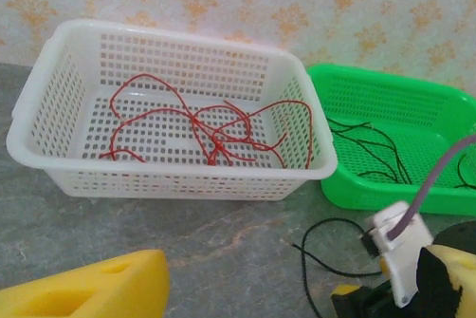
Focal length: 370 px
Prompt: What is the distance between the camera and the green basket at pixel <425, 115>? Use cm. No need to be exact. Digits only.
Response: 73

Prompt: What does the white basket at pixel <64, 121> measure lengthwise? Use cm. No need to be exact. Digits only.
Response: 35

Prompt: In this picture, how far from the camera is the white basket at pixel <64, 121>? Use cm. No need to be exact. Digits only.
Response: 46

